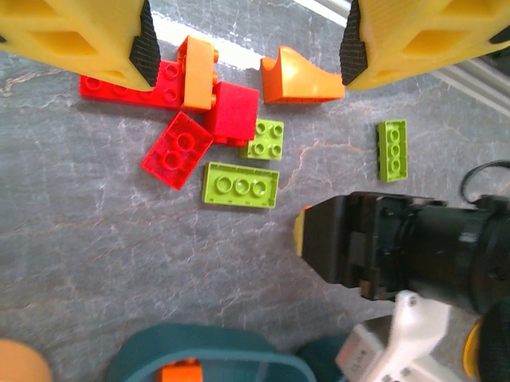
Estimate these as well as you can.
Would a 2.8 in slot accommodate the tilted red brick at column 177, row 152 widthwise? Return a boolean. True
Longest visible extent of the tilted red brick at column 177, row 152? My estimate is 2 in.
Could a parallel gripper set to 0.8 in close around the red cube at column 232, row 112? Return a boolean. False
